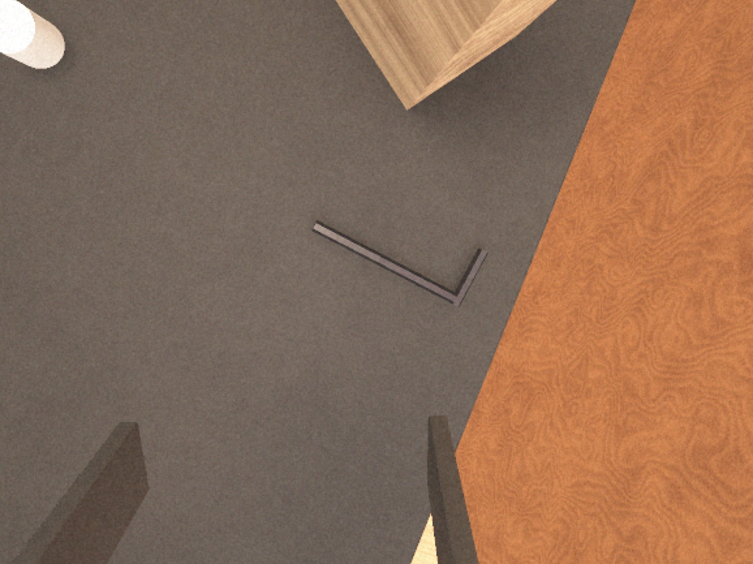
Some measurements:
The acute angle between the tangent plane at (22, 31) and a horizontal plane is 0 degrees.
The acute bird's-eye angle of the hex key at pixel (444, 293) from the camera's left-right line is 28 degrees.
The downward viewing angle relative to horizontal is 80 degrees.
